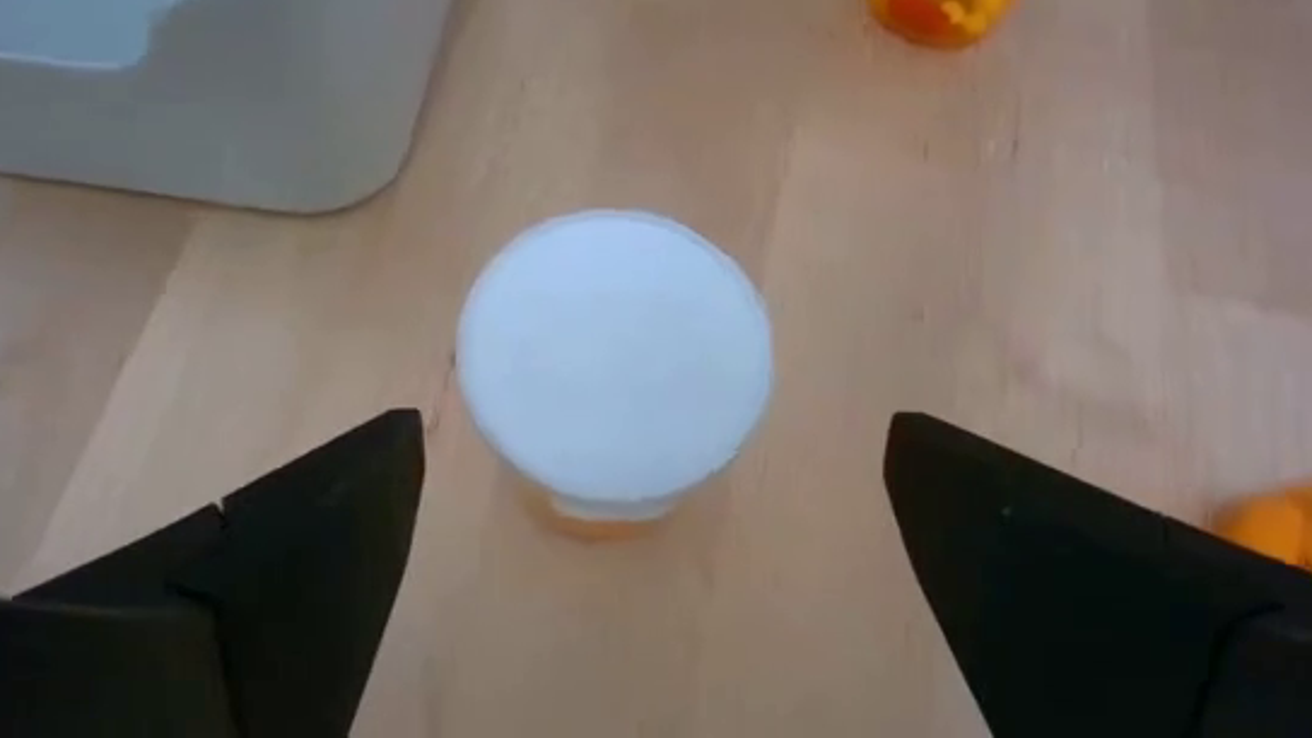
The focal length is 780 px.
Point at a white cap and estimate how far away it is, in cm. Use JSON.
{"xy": [613, 331], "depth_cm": 11.2}
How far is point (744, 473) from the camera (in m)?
0.168
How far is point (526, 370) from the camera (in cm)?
10.9
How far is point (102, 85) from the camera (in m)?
0.146
